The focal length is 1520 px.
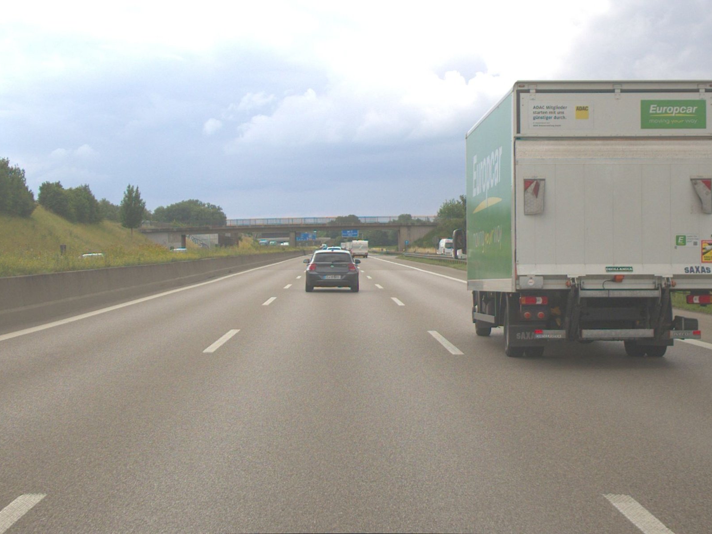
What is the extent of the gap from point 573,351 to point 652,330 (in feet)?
5.10

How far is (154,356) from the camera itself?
66.1 ft

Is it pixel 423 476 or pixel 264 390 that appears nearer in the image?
pixel 423 476

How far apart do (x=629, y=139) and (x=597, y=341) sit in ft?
7.71

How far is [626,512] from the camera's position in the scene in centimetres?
869

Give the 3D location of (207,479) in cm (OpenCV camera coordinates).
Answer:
(-97, 138, 992)

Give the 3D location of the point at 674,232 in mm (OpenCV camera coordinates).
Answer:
(3602, -389, 17283)

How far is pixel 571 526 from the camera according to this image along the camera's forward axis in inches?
326

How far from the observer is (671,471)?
10302 mm

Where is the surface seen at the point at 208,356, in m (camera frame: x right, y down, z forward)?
(-1.96, 1.18, 20.22)

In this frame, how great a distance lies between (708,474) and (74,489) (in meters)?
4.13

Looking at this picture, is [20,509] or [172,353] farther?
[172,353]

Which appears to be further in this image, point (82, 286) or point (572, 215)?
point (82, 286)

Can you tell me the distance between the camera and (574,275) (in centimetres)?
1721

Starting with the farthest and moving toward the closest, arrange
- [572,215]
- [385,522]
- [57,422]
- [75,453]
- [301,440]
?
[572,215], [57,422], [301,440], [75,453], [385,522]

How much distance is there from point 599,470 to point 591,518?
6.06ft

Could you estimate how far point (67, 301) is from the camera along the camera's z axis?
109ft

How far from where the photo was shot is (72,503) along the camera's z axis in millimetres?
8924

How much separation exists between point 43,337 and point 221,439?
13353 mm

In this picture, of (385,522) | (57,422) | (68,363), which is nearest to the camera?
(385,522)

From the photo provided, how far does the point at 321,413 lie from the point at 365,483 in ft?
13.1

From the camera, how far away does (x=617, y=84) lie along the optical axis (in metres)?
17.3

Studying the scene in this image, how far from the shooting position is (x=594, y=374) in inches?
705
